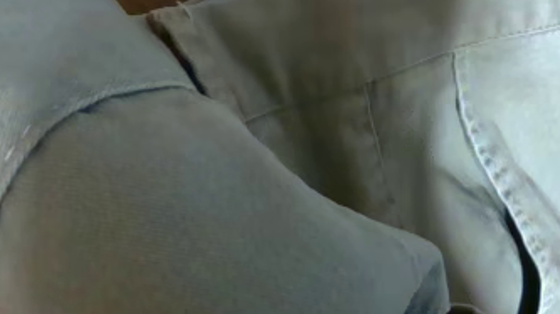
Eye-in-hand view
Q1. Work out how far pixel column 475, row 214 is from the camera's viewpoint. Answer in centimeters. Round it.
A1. 23 centimeters.

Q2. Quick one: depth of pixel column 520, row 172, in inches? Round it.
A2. 9 inches.

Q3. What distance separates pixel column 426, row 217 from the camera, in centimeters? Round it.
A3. 22 centimeters.

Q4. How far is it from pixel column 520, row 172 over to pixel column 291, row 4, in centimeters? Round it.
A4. 13 centimeters.

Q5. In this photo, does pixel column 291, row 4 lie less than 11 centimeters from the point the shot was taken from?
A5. No.

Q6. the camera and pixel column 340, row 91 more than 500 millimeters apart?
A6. No.

